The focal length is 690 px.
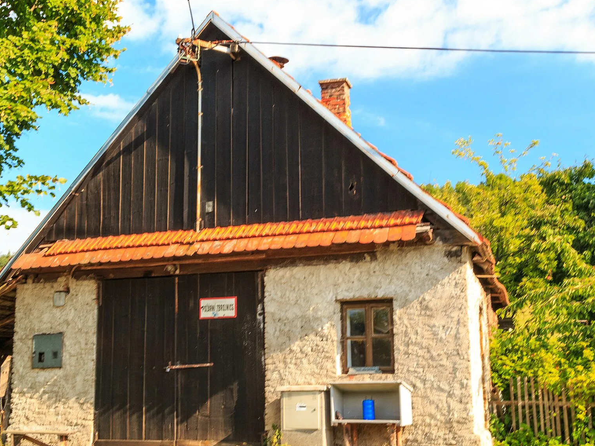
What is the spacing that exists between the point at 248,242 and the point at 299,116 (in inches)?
87.7

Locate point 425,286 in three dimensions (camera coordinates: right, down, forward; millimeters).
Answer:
(1828, 910, 10022)

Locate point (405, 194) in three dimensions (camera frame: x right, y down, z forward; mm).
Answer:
(1595, -416, 10330)

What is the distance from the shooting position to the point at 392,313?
33.5 ft

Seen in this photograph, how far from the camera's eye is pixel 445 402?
31.6 feet

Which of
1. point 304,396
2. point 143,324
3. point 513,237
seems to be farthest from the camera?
point 513,237

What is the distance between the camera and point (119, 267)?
11749 mm

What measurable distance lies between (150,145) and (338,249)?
414 centimetres

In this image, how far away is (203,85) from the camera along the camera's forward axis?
1211 centimetres

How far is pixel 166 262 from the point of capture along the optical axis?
1127cm

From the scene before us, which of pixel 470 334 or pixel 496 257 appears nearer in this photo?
pixel 470 334

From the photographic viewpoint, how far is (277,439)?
1010cm

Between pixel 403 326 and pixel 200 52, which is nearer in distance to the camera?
pixel 403 326

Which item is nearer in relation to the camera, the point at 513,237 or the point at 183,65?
the point at 183,65

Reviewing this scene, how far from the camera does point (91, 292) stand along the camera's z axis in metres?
12.0

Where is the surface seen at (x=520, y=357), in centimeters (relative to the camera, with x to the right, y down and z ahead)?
(388, 233, 1221)

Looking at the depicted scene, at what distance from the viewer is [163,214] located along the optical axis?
39.2ft

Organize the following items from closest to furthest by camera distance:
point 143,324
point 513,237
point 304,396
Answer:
point 304,396
point 143,324
point 513,237

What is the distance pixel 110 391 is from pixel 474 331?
237 inches

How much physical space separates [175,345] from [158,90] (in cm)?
457

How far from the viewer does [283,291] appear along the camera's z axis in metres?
10.8

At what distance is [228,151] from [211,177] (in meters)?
0.53

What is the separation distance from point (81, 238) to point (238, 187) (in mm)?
3193
